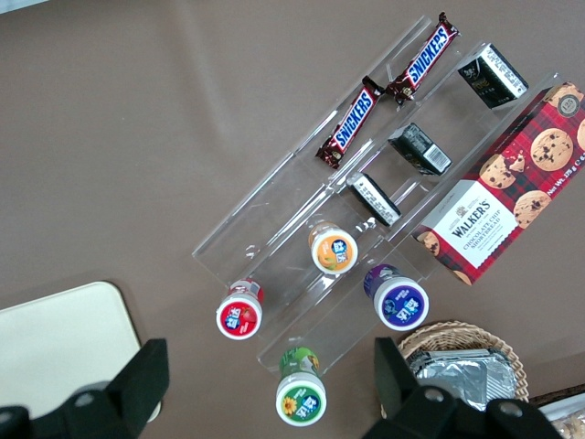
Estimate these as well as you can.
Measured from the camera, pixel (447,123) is 576 mm away.
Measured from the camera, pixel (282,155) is 572 mm away.
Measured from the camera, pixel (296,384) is 397 mm away.
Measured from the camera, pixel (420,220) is 548 mm away.
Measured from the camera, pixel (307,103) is 568 mm away.
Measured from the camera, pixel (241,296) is 408 mm away.
